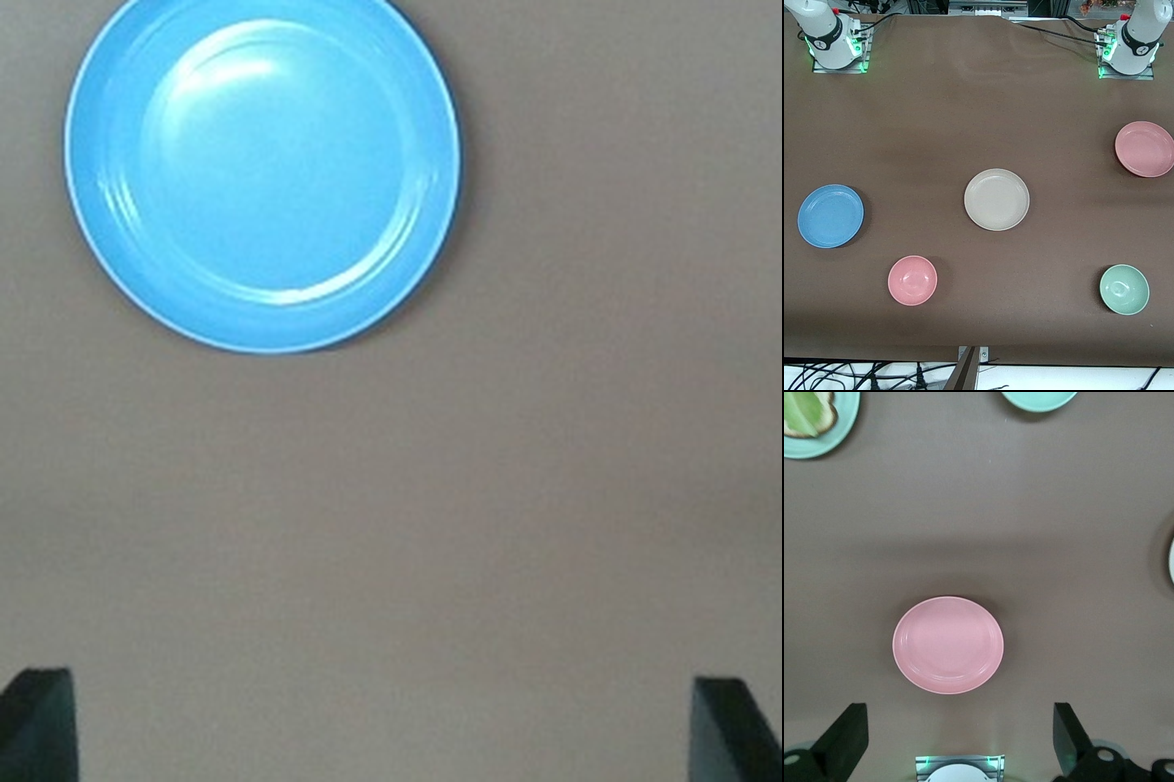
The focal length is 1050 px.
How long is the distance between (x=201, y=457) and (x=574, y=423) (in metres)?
0.208

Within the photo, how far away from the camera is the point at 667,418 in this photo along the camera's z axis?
56.2cm

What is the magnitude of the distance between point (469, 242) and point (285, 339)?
0.359 ft

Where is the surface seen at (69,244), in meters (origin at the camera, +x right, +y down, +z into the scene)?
(-0.173, -0.079, 0.572)

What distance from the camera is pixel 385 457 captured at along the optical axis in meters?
0.584

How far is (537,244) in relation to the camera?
0.546 metres

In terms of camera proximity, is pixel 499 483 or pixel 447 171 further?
pixel 499 483

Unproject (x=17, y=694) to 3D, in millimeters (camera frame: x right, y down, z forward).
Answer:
(-50, 40, 146)

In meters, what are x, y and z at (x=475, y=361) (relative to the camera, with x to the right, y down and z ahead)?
(0.046, -0.017, 0.565)

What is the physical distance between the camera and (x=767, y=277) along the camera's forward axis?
1.764 ft

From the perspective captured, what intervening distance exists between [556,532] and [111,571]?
0.254 m

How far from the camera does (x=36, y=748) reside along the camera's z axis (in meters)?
0.143

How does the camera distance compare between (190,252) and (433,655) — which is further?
(433,655)

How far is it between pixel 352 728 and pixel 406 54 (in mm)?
383

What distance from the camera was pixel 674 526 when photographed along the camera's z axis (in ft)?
1.893

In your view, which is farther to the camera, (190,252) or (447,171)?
(190,252)

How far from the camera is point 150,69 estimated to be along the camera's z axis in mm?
536

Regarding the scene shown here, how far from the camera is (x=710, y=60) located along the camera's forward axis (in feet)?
1.683

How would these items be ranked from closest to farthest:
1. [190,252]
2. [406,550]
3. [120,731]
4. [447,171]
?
1. [447,171]
2. [190,252]
3. [406,550]
4. [120,731]

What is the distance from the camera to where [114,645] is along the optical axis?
0.629 m

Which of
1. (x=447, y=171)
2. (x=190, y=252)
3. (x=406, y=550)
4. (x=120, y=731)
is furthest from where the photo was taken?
(x=120, y=731)

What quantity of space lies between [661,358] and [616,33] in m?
0.171

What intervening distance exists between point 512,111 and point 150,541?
1.029ft
